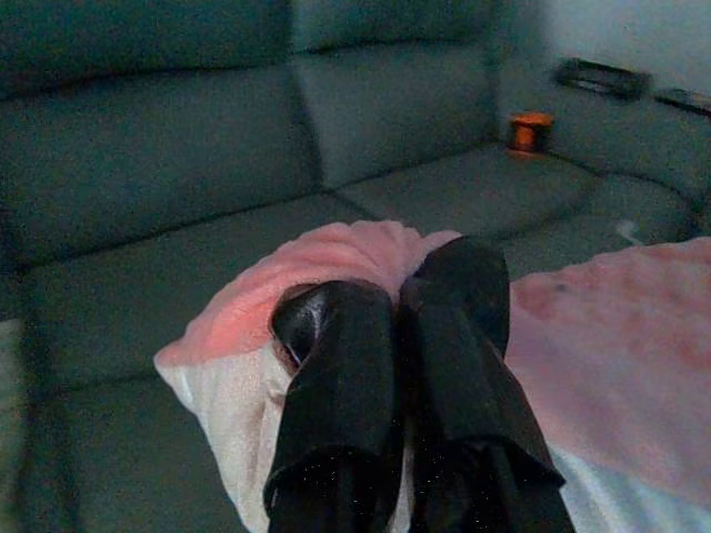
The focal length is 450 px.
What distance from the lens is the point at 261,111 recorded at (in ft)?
2.73

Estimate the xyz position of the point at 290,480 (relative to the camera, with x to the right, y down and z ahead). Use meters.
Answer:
(-0.009, 0.029, 0.061)

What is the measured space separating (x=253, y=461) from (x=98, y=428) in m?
0.41

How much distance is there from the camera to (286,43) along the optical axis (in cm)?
84.2

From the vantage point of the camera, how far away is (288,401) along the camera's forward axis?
0.07 m

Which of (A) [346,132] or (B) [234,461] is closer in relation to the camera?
(B) [234,461]

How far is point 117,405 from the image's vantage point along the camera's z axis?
474mm

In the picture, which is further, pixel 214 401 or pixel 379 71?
pixel 379 71

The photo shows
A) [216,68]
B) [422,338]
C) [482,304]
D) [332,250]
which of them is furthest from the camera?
[216,68]

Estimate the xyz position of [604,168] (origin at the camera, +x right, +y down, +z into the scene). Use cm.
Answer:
(53.9, -21.4, 98.5)

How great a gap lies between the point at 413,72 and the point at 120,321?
753 millimetres

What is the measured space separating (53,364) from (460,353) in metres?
0.59

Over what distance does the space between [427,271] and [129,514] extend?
41.3cm

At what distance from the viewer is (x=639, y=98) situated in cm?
98.1

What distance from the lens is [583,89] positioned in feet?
3.40

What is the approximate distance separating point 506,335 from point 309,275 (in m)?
0.05

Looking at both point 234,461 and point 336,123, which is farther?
point 336,123

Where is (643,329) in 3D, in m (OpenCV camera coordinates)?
(0.093, 0.021, 0.146)

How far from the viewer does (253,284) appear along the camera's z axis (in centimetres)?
12.6

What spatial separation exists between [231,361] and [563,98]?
1.13 m

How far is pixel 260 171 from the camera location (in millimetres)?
839

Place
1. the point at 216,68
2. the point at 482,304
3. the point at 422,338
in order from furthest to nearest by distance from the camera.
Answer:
the point at 216,68 > the point at 482,304 > the point at 422,338

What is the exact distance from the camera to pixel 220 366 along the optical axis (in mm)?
134
